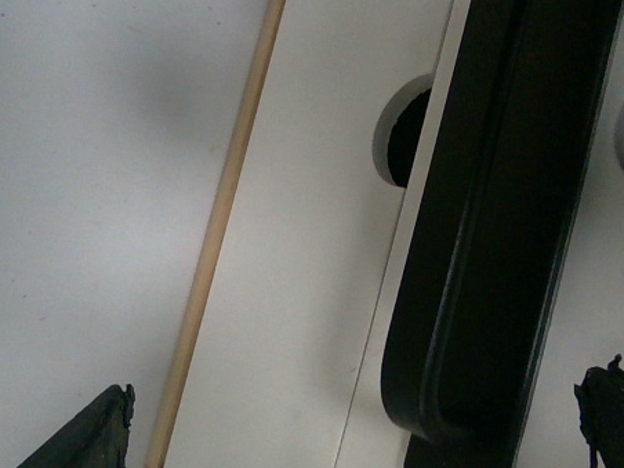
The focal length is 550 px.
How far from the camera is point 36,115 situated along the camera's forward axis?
22.1 centimetres

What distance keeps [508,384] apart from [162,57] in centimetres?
20.7

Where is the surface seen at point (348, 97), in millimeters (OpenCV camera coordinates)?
(14, -51, 211)

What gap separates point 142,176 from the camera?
253 mm

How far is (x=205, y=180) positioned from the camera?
274mm

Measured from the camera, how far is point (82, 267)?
0.236 m

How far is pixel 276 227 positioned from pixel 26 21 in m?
0.129

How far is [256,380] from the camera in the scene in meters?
0.212

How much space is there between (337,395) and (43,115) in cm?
16.3

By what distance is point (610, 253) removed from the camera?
126 mm

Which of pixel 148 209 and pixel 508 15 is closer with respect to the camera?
pixel 508 15

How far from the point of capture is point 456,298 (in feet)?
0.395

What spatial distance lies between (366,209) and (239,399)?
94 millimetres

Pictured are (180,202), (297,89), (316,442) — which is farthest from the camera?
(180,202)

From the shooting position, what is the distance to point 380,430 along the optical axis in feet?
0.523

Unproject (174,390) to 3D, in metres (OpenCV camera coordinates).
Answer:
(-0.066, 0.075, 0.257)

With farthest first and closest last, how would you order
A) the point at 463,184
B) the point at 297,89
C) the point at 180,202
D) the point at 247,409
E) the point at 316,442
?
the point at 180,202
the point at 297,89
the point at 247,409
the point at 316,442
the point at 463,184

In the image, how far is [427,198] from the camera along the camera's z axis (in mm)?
129

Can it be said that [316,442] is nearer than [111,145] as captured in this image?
Yes

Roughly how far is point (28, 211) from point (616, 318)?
210 mm

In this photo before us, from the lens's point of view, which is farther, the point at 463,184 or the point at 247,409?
the point at 247,409

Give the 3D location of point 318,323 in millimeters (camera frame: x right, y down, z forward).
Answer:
(2, 32, 192)

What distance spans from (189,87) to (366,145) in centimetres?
11.2
